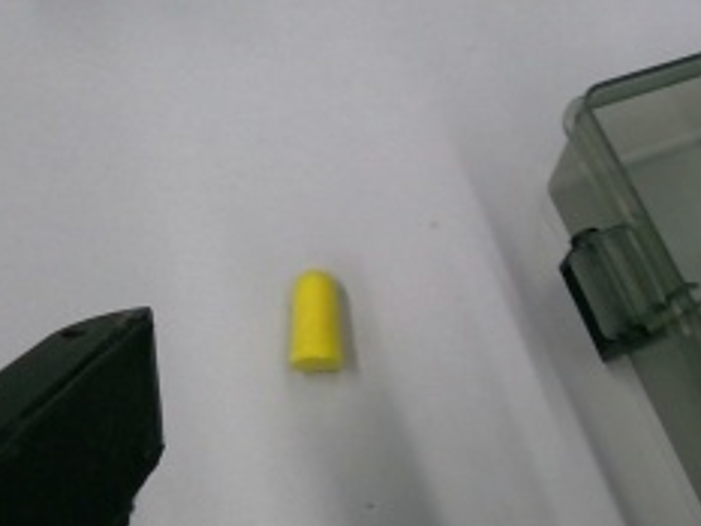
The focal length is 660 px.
<question>Before I do anything, I need to know how wide the yellow cylinder is. I need it in m. Round it.</question>
<answer>In reality, the yellow cylinder is 0.01m wide.</answer>
<question>How far do you reckon the box at [654, 178] is from the yellow cylinder at [317, 320] (m)? Round it.</question>
<answer>The straight-line distance between the box and the yellow cylinder is 0.10m.</answer>
<question>Which lies at the greater depth: the yellow cylinder or the box?</question>
<answer>As for the yellow cylinder and the box, the farther away is the box.</answer>
